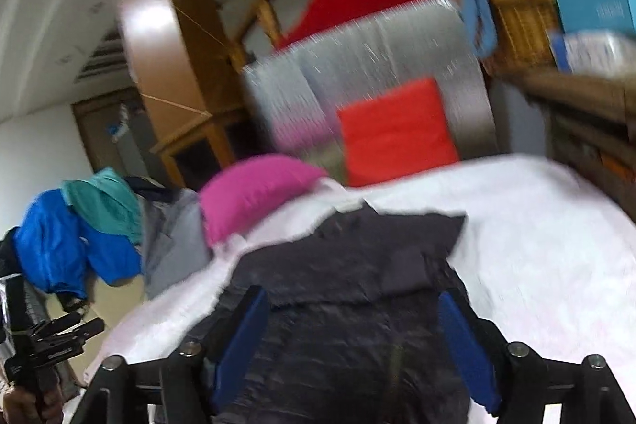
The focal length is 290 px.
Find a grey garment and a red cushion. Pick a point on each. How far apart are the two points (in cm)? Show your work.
Grey garment: pixel (174, 248), depth ≈ 85.5 cm
Red cushion: pixel (395, 133), depth ≈ 101.1 cm
Gap in the image plane ≈ 85.0 cm
Depth gap = 101.1 − 85.5 = 15.6 cm
Straight-line distance = √(gap in the image plane² + depth gap²) = √(85.0² + 15.6²) = 86.4 cm
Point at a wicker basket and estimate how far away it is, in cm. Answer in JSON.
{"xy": [525, 17], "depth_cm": 50.6}
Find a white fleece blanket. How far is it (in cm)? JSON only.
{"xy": [549, 261], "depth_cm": 38.1}
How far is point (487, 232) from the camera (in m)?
0.511
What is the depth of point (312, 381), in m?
0.324
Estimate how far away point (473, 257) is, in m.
0.470
